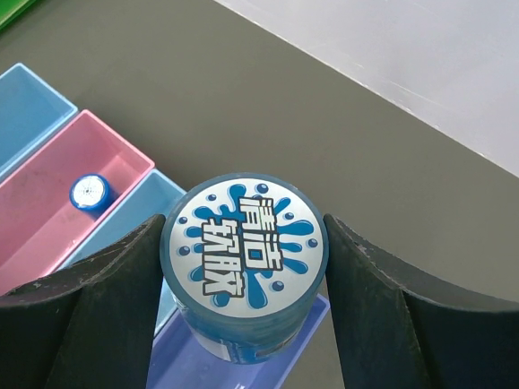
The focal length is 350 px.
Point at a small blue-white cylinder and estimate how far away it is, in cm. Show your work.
Position in the image: (90, 192)
Endpoints: (77, 179), (106, 208)
Size in the image = √((106 − 77)² + (208 − 179)²) = 41 px
True size ≈ 2.9 cm
Depth = focal length × true size / size in the image = 350 × 2.9 / 41 = 24.8 cm
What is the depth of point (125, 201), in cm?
23.7
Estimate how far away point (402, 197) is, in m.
0.316
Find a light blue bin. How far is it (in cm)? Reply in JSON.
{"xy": [143, 201], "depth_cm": 26.0}
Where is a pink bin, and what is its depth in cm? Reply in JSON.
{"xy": [31, 227], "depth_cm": 28.4}
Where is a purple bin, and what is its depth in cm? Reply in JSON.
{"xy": [173, 367], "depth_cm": 25.9}
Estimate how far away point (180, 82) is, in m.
0.357
